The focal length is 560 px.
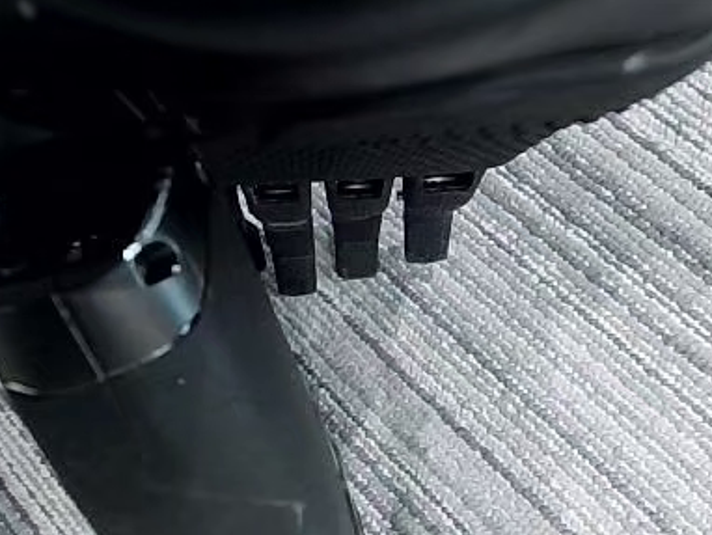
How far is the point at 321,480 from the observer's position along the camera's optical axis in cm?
7.9

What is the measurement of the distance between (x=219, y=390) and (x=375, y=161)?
0.108ft

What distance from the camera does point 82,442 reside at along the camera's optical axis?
63 millimetres

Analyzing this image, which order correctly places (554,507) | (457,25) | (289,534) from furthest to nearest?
1. (554,507)
2. (289,534)
3. (457,25)

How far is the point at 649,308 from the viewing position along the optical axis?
20.3 centimetres

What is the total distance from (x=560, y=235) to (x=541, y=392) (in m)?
0.055

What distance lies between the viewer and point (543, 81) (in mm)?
55

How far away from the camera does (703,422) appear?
19.4 cm

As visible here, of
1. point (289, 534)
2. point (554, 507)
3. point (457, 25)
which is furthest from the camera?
point (554, 507)

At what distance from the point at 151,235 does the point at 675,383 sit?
19.1 cm

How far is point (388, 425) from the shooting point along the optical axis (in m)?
0.198

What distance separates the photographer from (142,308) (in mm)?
61

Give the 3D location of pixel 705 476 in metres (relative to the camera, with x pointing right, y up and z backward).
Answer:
(0.110, -0.067, -0.190)

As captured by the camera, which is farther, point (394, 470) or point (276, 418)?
point (394, 470)

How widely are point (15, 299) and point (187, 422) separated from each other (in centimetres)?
2.4

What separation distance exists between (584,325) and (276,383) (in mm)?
156

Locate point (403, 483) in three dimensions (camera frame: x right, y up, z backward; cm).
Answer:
(1.6, -7.5, -19.3)

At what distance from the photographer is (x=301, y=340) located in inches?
8.16

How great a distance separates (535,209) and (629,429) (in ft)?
0.263

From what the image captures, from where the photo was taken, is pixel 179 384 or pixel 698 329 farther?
pixel 698 329

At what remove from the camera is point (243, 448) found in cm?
6.8

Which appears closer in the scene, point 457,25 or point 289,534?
point 457,25

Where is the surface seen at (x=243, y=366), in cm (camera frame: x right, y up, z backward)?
(-1.4, -1.2, -6.9)
